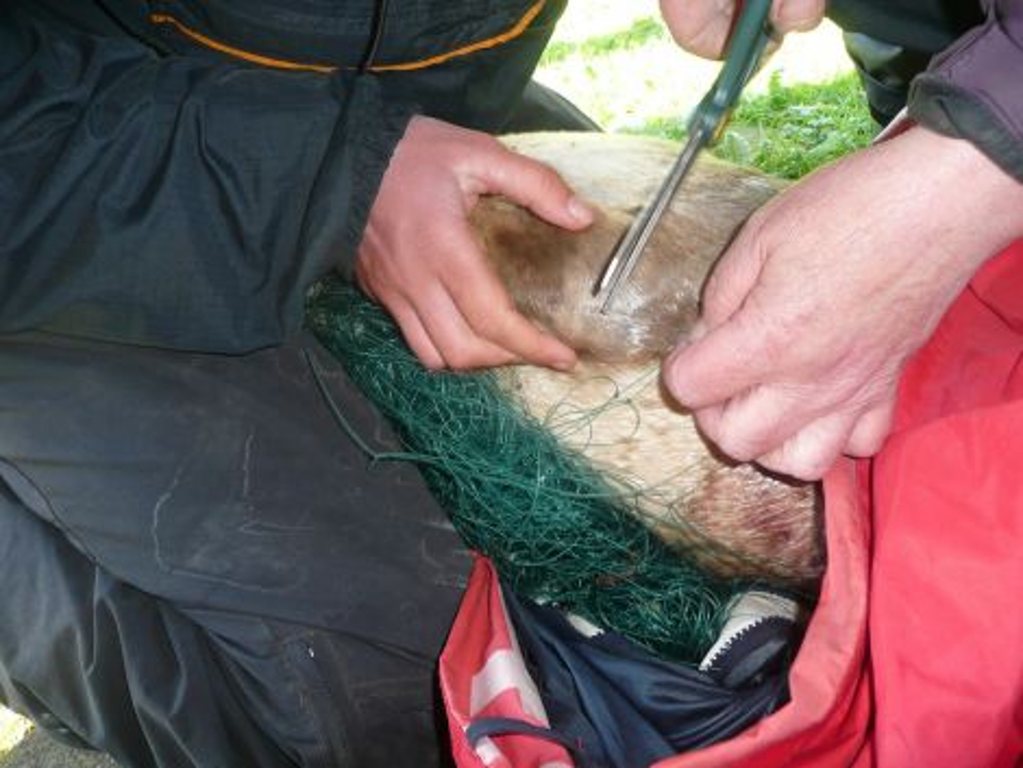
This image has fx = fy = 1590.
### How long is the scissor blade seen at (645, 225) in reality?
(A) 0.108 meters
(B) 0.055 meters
A

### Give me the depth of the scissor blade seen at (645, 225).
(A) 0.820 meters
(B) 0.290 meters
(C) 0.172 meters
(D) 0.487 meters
A

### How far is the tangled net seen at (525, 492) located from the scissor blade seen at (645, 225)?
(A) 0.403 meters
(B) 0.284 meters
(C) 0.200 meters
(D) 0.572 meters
C

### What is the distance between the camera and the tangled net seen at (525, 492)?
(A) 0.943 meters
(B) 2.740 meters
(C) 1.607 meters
A

